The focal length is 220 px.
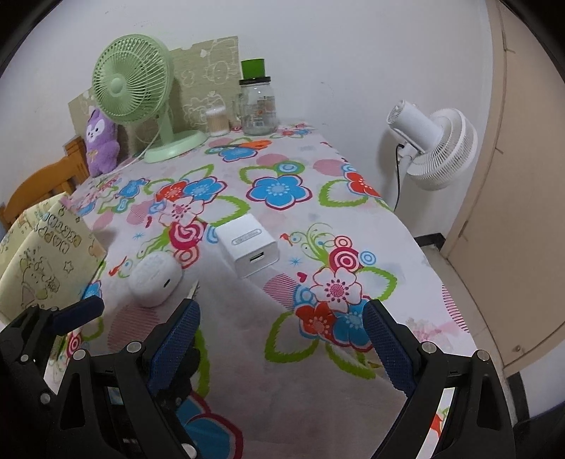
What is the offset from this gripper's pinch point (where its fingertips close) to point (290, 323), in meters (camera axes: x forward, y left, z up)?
(0.015, -0.006, -0.021)

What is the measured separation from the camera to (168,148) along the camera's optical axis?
1.380ft

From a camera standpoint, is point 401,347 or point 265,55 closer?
point 401,347

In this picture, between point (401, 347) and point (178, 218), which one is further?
point (178, 218)

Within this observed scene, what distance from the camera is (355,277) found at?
0.168m

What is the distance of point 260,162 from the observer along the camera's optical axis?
0.338 meters

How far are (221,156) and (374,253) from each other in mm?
324

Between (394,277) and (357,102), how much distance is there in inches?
24.20

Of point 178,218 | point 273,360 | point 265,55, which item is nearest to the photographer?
point 273,360

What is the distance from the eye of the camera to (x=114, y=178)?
1.322 feet

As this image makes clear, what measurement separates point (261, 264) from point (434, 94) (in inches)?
34.00

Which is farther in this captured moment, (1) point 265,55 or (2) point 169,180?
(1) point 265,55

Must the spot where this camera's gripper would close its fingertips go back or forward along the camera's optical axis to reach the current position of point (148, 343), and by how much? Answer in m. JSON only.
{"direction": "back", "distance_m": 0.059}

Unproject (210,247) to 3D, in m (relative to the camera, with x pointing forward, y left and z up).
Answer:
(0.204, 0.068, -0.006)

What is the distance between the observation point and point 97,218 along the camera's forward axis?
0.273 meters

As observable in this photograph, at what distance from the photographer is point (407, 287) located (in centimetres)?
15.5

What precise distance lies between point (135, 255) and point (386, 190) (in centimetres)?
86.0

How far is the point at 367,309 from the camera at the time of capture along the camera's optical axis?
0.107 meters

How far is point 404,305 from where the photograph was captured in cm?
14.4

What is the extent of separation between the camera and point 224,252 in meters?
0.184

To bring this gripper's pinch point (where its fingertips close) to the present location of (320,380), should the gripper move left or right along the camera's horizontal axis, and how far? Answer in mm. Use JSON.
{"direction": "right", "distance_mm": 23}

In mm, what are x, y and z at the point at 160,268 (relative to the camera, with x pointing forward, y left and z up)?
(162, 101, -22)

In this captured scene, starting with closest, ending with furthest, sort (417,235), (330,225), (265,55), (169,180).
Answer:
1. (330,225)
2. (169,180)
3. (265,55)
4. (417,235)

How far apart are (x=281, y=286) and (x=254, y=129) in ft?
1.332

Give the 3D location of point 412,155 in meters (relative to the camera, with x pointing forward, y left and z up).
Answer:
(0.516, -0.387, 0.252)

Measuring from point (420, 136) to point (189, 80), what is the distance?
65.5cm

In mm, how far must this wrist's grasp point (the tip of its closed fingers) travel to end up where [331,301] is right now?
46
